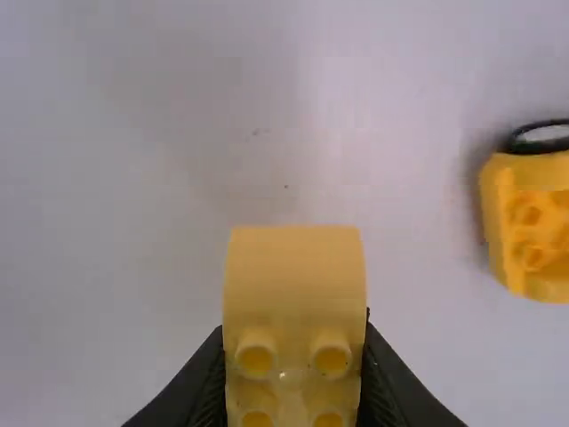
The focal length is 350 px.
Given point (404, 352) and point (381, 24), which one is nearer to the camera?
point (381, 24)

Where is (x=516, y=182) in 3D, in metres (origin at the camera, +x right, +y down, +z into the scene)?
(0.076, -0.012, 0.117)

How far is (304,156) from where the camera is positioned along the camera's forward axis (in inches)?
5.17

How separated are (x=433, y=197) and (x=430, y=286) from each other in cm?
4.1

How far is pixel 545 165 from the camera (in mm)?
110

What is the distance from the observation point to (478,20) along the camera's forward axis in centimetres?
12.4

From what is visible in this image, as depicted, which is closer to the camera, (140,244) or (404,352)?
(140,244)

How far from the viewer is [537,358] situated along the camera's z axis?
0.177 m

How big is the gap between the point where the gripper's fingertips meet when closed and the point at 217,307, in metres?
0.061

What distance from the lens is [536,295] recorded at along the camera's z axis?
130mm

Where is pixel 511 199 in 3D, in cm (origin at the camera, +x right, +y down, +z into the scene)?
(7.6, -0.6, 12.0)

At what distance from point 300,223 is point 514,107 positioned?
0.096 metres

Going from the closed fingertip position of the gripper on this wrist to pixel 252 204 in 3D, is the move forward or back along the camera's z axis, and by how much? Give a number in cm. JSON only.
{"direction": "forward", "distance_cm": 4.0}

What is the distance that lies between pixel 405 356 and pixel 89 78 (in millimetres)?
175

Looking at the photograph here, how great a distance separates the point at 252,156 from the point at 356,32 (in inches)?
2.22

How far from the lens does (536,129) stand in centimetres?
13.1

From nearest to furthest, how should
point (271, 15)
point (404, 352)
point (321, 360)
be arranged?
point (321, 360), point (271, 15), point (404, 352)

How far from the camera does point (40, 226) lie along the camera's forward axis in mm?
128

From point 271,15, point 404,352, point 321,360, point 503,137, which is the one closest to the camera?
point 321,360

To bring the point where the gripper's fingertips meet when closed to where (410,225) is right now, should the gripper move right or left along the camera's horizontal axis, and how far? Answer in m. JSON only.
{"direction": "right", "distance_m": 0.049}

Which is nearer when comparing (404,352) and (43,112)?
(43,112)

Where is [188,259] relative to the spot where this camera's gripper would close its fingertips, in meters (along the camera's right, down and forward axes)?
(-0.042, -0.018, 0.043)

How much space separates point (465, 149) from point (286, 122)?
0.072 metres

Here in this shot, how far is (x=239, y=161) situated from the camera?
0.129 meters

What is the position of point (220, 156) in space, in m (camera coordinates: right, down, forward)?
(-0.026, -0.022, 0.128)

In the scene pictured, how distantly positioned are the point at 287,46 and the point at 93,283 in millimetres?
116

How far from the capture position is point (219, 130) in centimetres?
12.5
